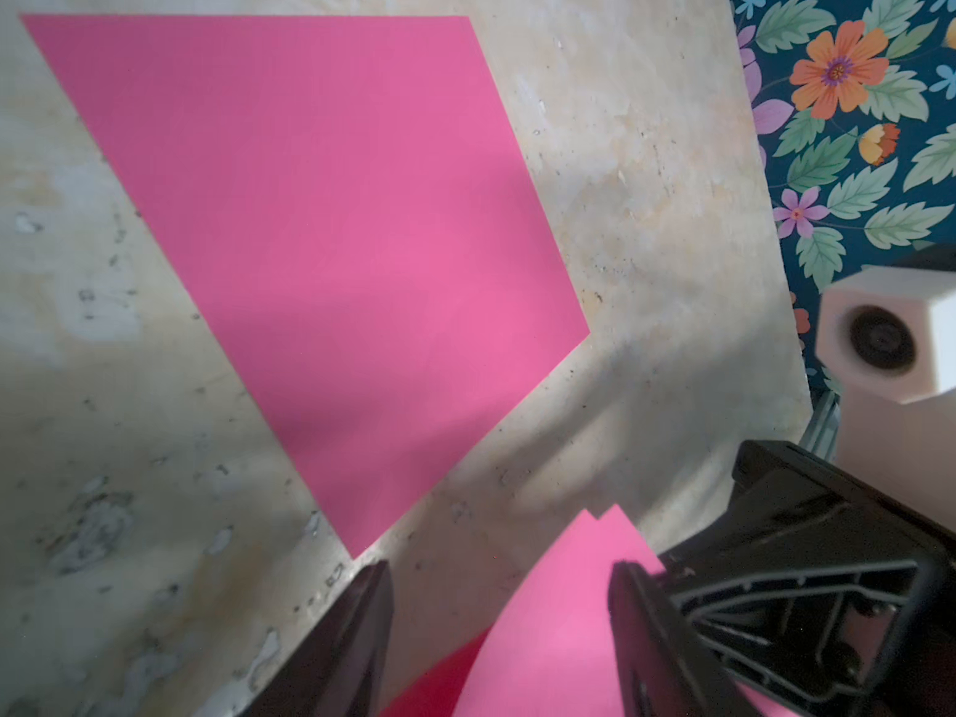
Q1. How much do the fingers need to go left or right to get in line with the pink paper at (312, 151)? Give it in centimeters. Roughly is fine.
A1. 6 centimeters left.

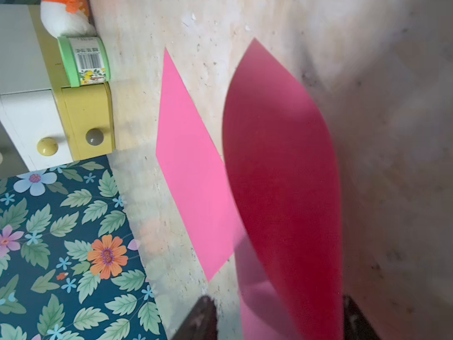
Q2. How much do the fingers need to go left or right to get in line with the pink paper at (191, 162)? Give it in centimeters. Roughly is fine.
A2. 6 centimeters left.

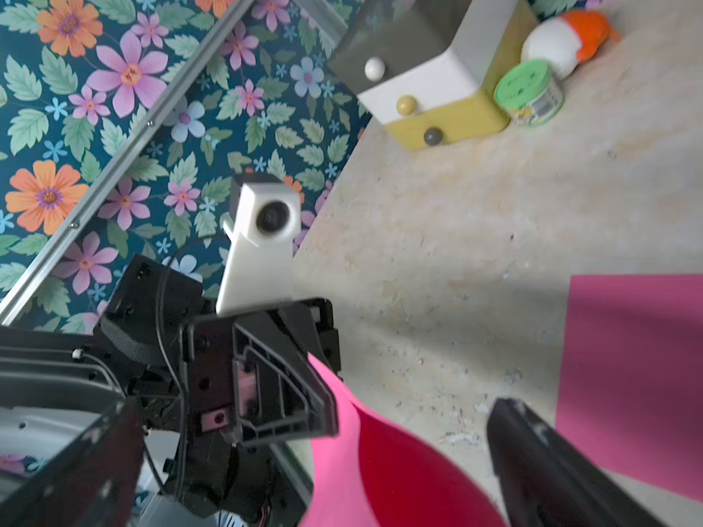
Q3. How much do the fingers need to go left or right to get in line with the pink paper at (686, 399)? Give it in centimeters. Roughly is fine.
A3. 25 centimeters right.

